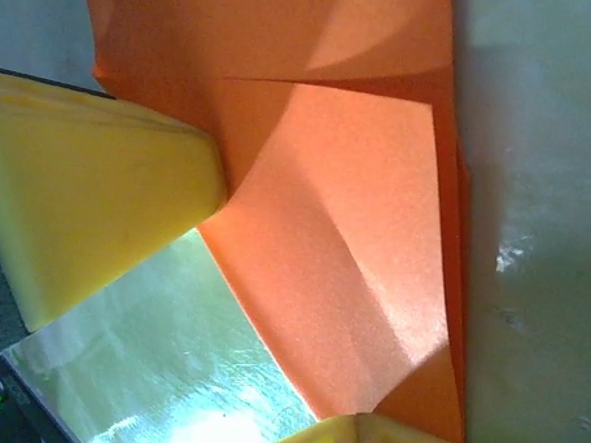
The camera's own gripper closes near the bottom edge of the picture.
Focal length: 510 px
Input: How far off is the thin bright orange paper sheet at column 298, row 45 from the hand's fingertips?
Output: 0.069m
